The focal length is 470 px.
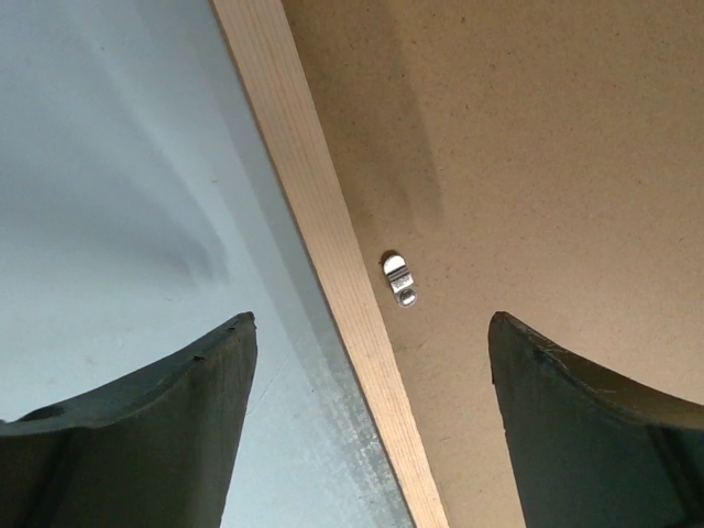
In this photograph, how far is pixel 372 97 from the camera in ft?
0.46

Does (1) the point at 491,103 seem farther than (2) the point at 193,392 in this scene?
Yes

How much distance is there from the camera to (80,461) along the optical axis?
63mm

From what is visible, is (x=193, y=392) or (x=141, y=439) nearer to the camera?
(x=141, y=439)

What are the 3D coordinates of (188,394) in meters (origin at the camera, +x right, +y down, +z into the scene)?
(-0.033, 0.026, 0.097)

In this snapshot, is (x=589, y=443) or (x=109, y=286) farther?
(x=109, y=286)

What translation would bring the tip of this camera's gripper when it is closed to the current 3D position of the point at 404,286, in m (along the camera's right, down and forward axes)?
(0.013, -0.011, 0.023)

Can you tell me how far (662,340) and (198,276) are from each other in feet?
0.75

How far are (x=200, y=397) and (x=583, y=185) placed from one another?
0.517 ft

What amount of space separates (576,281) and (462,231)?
0.222 feet

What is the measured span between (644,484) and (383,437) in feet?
0.47

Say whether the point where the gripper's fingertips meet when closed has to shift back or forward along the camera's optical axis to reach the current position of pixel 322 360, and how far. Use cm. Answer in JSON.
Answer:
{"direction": "forward", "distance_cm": 3.7}

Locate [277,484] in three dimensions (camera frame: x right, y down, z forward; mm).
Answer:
(-32, 97, 208)

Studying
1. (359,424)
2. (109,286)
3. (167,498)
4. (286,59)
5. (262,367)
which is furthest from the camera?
(359,424)

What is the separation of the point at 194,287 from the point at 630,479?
0.435ft

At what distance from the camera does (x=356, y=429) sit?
0.21 m

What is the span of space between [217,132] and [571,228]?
139 millimetres

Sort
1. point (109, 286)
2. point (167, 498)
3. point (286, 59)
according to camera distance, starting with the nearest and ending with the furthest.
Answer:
point (167, 498), point (286, 59), point (109, 286)

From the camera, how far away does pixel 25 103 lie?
123 mm

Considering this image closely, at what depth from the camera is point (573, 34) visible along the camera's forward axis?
0.508 ft

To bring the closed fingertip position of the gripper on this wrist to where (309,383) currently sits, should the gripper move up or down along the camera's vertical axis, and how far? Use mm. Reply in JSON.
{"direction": "down", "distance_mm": 28}

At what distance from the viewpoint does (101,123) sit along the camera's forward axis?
5.12 inches

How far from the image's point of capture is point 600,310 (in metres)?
0.21

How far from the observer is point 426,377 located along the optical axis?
0.20 metres

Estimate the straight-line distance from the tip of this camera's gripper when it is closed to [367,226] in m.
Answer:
0.03

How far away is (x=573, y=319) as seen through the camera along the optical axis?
0.21 meters

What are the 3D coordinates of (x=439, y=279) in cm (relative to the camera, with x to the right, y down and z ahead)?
(3.3, 0.6, 17.7)
